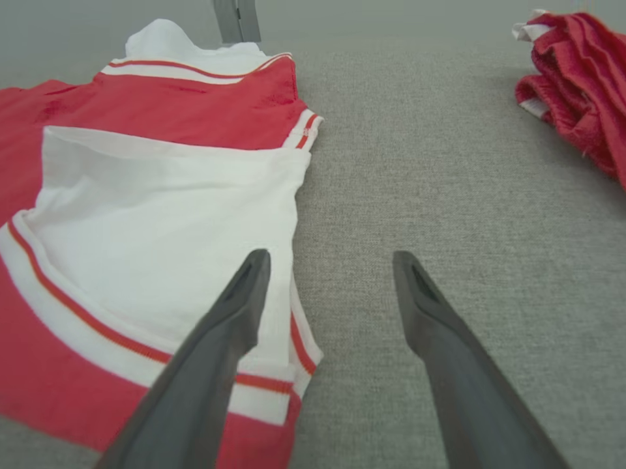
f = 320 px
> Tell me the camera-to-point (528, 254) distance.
~13.9 cm
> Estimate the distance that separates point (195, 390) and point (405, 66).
~28.1 cm
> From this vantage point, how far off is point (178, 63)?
~25.0 cm
